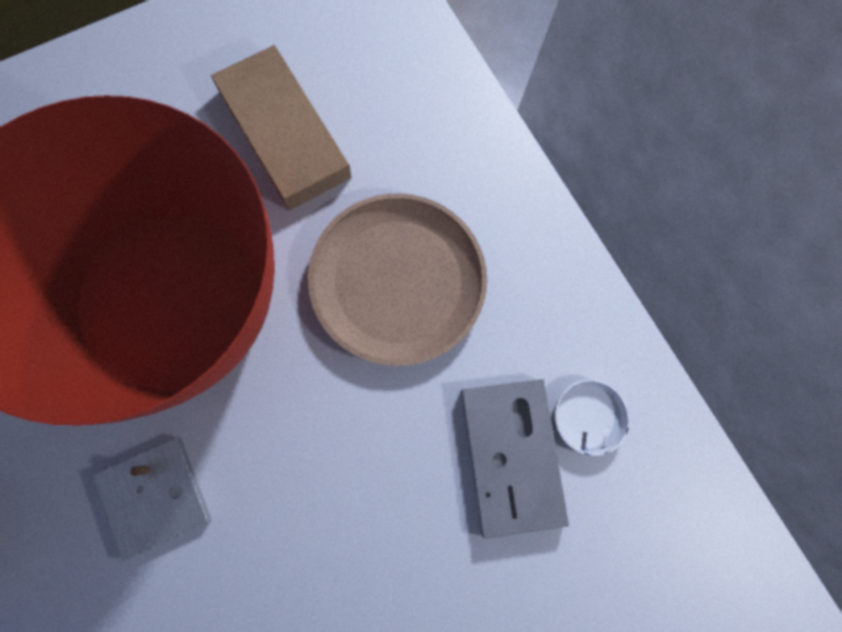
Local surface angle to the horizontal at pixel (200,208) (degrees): 69 degrees
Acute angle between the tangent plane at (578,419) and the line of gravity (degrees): 90 degrees
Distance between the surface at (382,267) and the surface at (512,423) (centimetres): 17.2 cm
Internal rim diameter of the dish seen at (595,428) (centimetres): 5.9 cm
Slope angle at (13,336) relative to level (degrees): 76 degrees
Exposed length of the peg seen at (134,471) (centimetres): 1.7 cm
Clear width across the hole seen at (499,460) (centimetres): 1.2 cm
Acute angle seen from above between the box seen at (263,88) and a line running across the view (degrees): 59 degrees
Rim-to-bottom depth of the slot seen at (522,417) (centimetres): 1.0 cm
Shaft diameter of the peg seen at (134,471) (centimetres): 0.7 cm
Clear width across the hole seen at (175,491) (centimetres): 1.1 cm
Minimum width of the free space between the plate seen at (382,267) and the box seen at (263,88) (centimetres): 2.9 cm
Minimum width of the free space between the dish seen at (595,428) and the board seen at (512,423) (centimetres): 0.5 cm
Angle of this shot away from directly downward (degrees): 13 degrees
